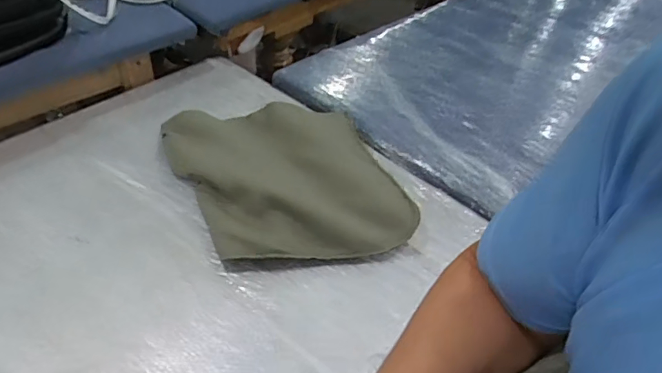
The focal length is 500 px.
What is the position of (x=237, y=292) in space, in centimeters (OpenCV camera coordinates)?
(-16.2, 18.4, 86.5)

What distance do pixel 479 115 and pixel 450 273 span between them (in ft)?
3.045

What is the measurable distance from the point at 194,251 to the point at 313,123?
42.6 centimetres

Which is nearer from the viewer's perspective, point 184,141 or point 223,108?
point 184,141

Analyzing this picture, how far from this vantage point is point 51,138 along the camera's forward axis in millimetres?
1088

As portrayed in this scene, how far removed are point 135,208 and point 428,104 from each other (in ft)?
2.469

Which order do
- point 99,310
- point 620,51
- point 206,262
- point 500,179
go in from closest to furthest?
point 99,310 → point 206,262 → point 500,179 → point 620,51

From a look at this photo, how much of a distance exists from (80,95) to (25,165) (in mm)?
224

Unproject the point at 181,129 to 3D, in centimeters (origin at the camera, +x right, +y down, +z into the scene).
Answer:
(-32.2, -12.3, 107.1)

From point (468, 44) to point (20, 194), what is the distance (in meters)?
1.187

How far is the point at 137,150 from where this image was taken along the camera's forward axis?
109.4cm

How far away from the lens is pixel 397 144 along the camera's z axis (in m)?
1.196

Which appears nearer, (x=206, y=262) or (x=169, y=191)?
(x=206, y=262)

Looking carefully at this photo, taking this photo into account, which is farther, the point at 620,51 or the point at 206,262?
the point at 620,51

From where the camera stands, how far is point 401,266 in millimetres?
942

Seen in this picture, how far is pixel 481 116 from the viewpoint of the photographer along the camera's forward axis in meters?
1.259

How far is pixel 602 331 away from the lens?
268 mm

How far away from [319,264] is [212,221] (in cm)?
21.6

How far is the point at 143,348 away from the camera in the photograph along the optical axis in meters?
0.774

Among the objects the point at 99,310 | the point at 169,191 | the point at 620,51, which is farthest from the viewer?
the point at 620,51

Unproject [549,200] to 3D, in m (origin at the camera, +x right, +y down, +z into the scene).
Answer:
(0.144, 0.009, 0.327)

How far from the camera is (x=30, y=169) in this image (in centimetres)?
101.3

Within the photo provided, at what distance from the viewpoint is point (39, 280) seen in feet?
2.737
